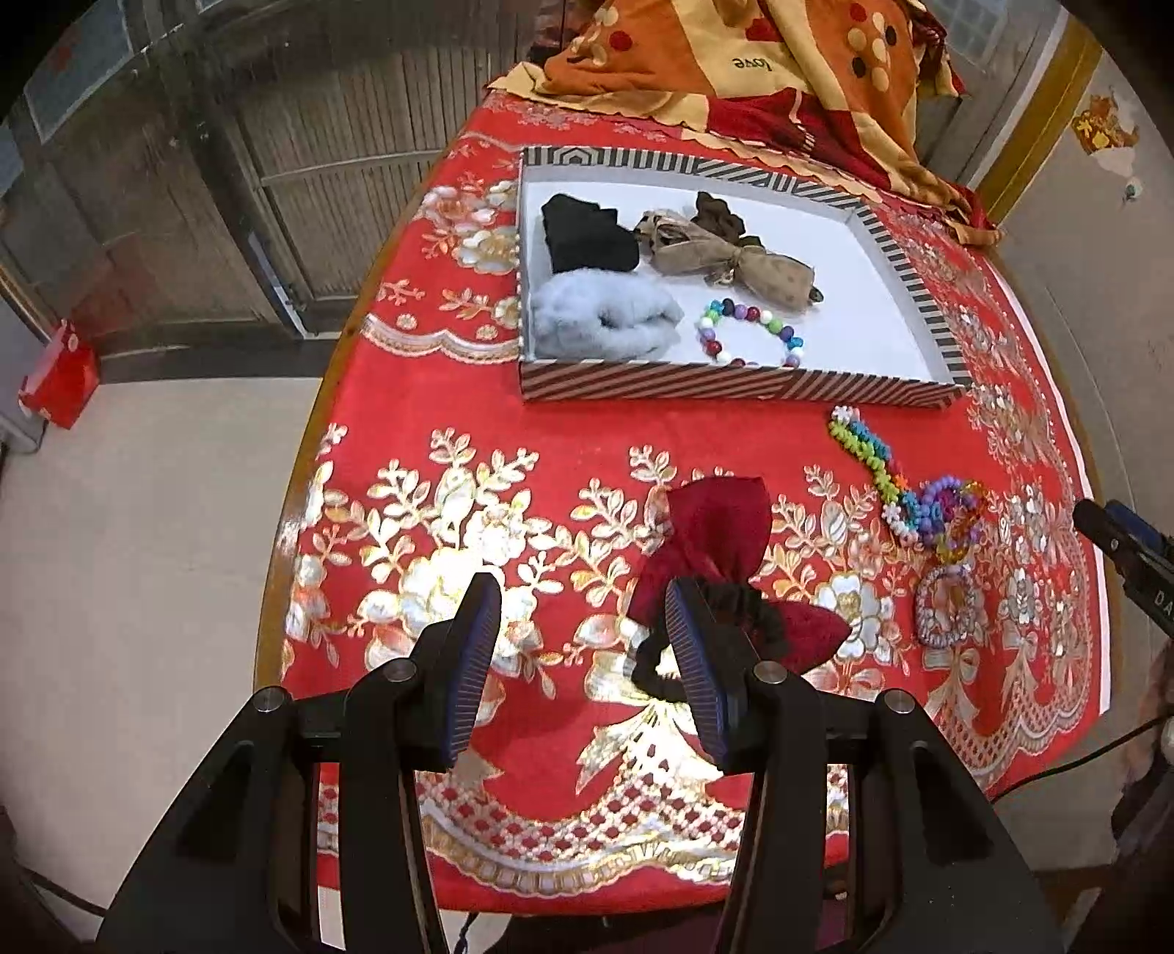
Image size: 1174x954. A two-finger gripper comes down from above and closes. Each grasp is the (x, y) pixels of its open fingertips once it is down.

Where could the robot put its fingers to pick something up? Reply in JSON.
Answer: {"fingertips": [[632, 213], [685, 289]]}

